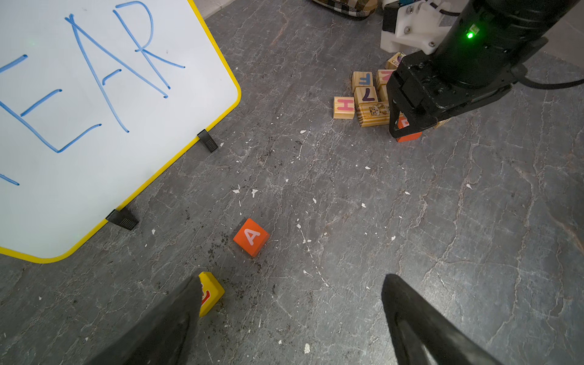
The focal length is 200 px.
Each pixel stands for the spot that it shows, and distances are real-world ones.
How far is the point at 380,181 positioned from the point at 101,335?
357mm

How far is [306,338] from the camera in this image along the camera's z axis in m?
0.21

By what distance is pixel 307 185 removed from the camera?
274 mm

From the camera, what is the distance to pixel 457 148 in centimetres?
28.5

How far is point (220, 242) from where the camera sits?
0.819ft

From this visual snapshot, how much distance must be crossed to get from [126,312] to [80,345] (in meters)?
0.05

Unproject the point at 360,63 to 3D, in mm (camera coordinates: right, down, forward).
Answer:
(122, -182, 360)

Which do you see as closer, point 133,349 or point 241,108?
point 133,349

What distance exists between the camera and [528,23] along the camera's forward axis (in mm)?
138

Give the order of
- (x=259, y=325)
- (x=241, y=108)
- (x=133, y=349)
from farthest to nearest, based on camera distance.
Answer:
(x=241, y=108), (x=259, y=325), (x=133, y=349)

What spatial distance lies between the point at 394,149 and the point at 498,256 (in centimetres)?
15.9

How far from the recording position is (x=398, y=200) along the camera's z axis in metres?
0.26

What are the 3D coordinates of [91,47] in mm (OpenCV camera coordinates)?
(-189, -111, 192)

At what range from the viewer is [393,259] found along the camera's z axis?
232mm

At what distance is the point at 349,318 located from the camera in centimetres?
21.2

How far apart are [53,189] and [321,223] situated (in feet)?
0.93

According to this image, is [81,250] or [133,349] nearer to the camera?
[133,349]

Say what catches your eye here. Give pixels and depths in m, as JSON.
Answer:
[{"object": "block", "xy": [252, 236], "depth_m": 0.236}]
